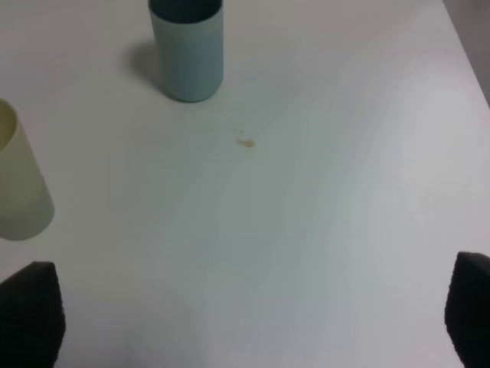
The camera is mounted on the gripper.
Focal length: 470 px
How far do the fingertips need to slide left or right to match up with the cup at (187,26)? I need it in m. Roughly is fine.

left: 0.04 metres

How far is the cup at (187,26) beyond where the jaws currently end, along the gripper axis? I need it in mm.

336 millimetres

